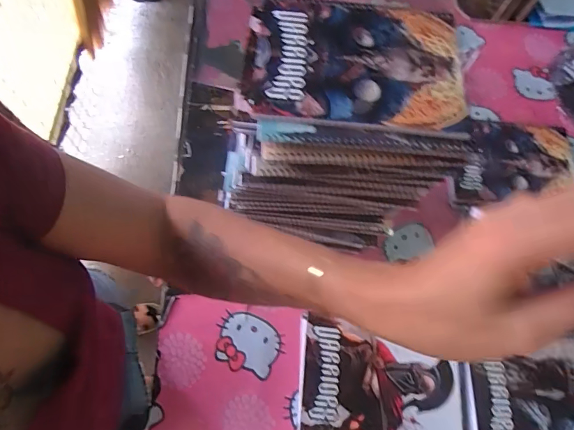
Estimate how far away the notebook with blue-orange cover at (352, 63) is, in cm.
40.3
